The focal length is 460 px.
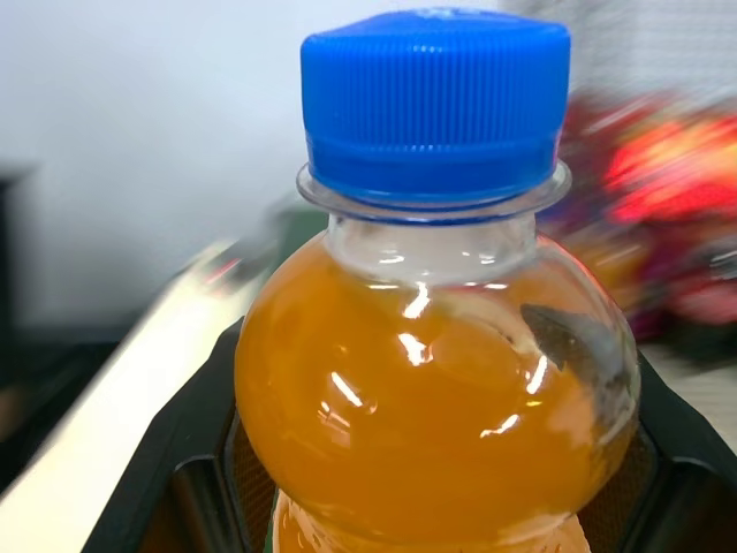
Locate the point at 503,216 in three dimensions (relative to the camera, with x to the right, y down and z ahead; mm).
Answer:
(17, -8, 58)

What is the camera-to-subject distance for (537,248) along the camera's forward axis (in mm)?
70

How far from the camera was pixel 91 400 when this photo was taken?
399 millimetres

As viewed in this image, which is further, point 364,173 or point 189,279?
point 189,279

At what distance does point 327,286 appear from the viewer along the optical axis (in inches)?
2.59

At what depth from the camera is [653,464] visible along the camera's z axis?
61 millimetres

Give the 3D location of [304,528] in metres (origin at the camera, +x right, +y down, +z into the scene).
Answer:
(-0.012, 0.045, 0.082)

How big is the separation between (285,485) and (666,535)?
52 mm

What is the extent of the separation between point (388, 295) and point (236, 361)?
0.085ft

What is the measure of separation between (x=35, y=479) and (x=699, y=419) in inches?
16.01

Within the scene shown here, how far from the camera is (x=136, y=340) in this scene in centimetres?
48.3

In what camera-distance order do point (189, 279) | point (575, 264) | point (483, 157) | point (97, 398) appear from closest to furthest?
point (483, 157) < point (575, 264) < point (97, 398) < point (189, 279)

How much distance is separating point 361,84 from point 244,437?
50mm

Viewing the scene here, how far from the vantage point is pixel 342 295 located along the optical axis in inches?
2.54

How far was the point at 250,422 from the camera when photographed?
0.212 feet

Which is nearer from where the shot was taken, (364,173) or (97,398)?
(364,173)

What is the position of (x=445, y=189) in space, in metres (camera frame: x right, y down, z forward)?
(0.009, -0.011, 0.055)

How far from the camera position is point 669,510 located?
6.0 centimetres

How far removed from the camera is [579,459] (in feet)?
0.199

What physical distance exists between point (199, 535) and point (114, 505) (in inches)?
0.50

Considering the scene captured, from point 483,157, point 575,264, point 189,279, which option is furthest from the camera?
point 189,279
